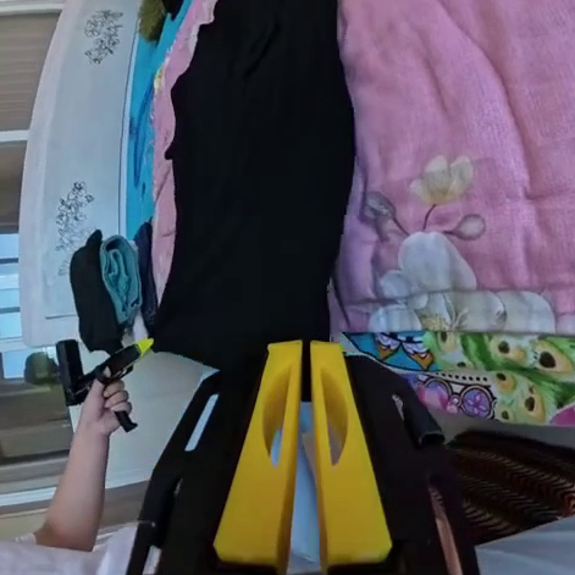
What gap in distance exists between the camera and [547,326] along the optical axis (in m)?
0.136

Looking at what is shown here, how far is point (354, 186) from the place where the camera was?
23.2 centimetres

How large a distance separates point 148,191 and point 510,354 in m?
1.100

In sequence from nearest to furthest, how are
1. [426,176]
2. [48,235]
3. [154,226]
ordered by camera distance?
[426,176]
[154,226]
[48,235]

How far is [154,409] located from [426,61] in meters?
1.621

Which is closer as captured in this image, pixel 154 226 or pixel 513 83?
pixel 513 83

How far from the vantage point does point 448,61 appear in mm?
156

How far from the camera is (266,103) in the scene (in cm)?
32.7

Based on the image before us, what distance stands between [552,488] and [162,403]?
151.5 cm

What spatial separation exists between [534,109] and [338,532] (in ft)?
0.582

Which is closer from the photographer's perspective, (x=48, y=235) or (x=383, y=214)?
(x=383, y=214)

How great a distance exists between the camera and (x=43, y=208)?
1186 millimetres

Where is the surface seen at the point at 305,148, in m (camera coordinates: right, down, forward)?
(0.014, -0.112, 0.267)

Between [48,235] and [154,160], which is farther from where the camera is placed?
[48,235]

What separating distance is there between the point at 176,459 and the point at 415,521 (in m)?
0.055

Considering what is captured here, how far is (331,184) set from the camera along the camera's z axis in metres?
0.244

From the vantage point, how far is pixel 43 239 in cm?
117.9

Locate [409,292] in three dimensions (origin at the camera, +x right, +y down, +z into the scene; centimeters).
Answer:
(7.5, 0.2, 20.4)

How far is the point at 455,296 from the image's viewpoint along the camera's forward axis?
17.7 cm

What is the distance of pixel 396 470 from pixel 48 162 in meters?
1.638

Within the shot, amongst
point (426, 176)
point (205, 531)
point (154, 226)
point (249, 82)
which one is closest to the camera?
point (205, 531)

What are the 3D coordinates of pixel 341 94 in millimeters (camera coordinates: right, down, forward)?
(37, -141, 229)

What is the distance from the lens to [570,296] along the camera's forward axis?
4.83 inches
